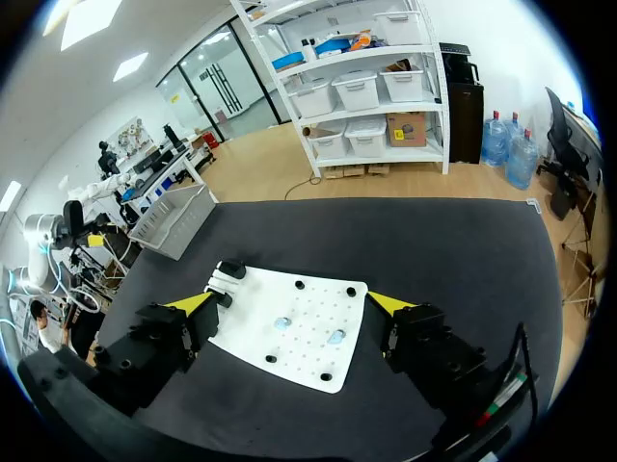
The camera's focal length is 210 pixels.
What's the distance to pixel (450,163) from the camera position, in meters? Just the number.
1.337

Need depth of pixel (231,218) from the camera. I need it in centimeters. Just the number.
51.4

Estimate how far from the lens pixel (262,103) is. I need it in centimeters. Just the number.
337.2

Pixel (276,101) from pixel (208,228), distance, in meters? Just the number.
3.572

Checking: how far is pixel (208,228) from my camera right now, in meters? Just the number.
0.528

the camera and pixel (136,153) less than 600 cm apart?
Yep.

